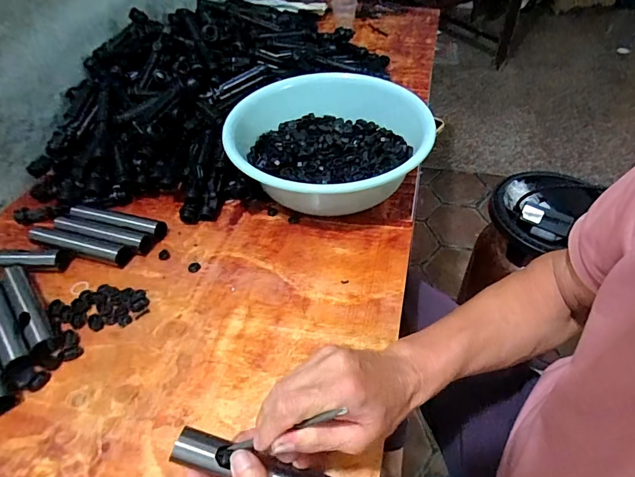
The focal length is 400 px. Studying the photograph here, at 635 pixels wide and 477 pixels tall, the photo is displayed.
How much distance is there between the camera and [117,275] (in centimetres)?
53.0

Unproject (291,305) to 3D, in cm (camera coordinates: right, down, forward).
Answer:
(-2.9, 8.1, 48.0)

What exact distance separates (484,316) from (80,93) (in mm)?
694

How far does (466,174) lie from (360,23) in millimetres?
795

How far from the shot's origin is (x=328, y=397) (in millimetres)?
272

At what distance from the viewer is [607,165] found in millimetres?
1553

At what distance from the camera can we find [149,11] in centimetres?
83.5

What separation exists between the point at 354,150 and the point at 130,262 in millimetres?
364

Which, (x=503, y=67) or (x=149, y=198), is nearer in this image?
(x=149, y=198)

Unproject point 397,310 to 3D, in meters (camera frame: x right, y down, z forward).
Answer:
(0.097, 0.086, 0.464)

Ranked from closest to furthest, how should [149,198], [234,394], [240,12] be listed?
[234,394] → [149,198] → [240,12]

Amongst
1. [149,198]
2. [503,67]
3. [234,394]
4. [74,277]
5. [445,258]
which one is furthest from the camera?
[503,67]

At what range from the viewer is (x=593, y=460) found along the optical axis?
25.2cm

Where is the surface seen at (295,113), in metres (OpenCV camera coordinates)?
(-0.034, -0.212, 0.677)

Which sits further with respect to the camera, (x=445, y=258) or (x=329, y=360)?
(x=445, y=258)

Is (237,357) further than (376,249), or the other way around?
(376,249)

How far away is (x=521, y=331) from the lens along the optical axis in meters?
0.367

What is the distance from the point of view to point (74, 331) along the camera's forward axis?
47.3 centimetres

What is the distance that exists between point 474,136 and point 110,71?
5.215 ft

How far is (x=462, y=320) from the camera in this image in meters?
0.374

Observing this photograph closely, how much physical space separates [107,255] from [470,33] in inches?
95.96

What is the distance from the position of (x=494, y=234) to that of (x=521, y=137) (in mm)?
1280

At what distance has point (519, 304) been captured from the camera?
0.375 metres
